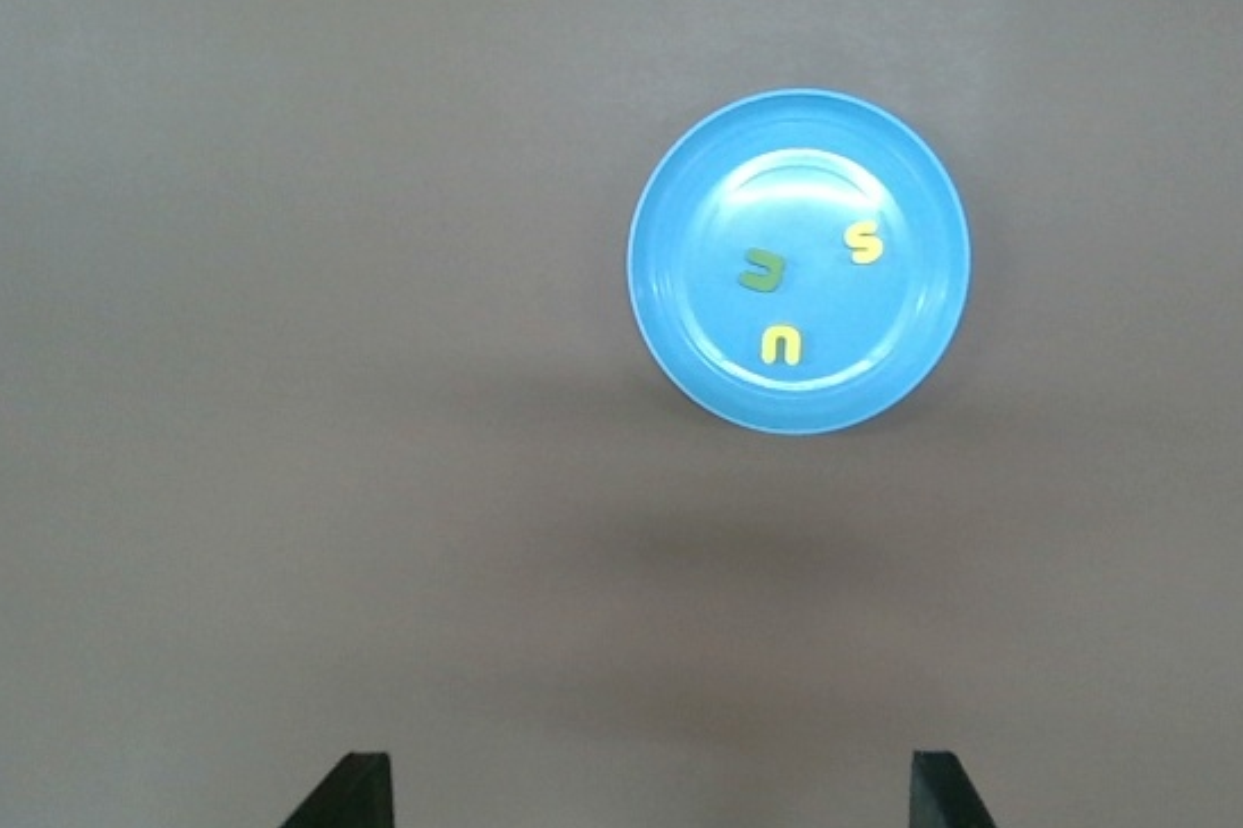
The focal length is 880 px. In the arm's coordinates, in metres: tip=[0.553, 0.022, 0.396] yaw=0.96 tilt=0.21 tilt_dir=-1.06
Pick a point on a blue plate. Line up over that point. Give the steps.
Blue plate: pixel (692, 193)
Spot straight below the gripper: (750, 365)
Error right in the picture: about -0.033 m
Error up in the picture: about 0.104 m
Picture right, in the arm's axes = (cos(yaw), sin(yaw)) = (cos(0.96), sin(0.96)) = (0.574, 0.819)
Picture up, in the arm's axes = (-sin(yaw), cos(yaw)) = (-0.819, 0.574)
Move = error right * picture right + error up * picture up = -0.033 * (0.574, 0.819) + 0.104 * (-0.819, 0.574) = (-0.104, 0.033) m
Target = tip + move = (0.553, 0.022) + (-0.104, 0.033) = (0.449, 0.055) m
Length of the move = sqrt((-0.104)^2 + 0.033^2) = 0.109 m
Lined up before moving (within 0.02 m)? 0.109 >= 0.02, so no
